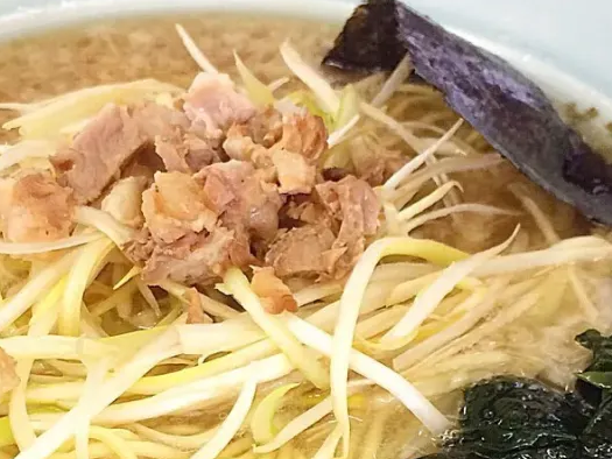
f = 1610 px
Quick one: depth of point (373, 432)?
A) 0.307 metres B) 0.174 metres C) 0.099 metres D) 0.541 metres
A
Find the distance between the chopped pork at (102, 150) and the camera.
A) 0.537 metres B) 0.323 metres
B
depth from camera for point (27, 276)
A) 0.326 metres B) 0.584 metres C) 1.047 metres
A
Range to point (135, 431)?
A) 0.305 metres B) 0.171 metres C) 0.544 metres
A
